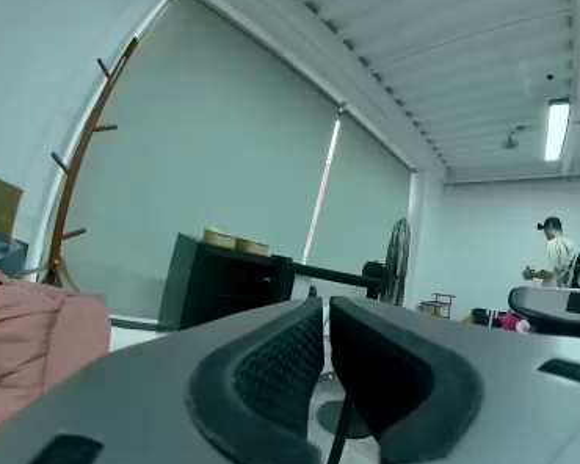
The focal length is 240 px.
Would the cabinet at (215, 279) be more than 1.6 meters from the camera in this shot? Nope
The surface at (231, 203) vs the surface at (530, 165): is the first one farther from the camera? Nope
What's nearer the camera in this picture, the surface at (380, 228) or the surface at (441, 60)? surface at (441, 60)
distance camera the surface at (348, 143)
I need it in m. 2.14
